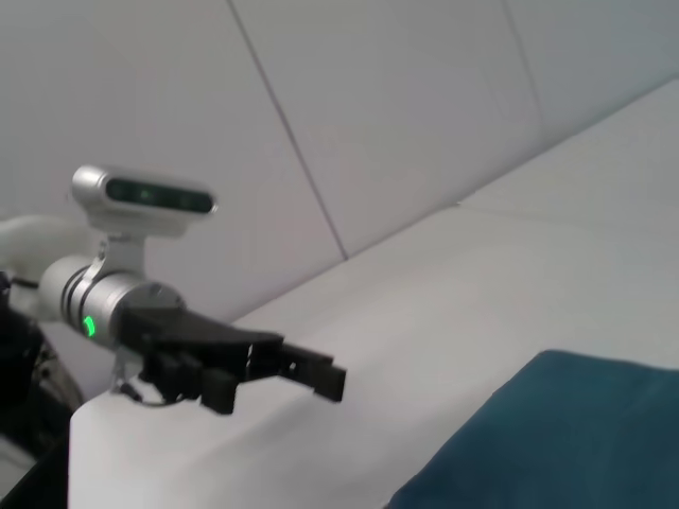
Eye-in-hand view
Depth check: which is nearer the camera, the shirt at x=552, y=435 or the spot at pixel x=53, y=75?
the shirt at x=552, y=435
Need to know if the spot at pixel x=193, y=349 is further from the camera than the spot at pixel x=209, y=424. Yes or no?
no
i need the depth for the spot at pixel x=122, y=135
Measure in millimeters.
794 millimetres
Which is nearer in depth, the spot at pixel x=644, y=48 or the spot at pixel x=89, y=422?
the spot at pixel x=89, y=422
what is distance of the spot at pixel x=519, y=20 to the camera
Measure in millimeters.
950 millimetres
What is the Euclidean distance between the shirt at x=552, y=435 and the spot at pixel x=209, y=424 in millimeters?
349 millimetres
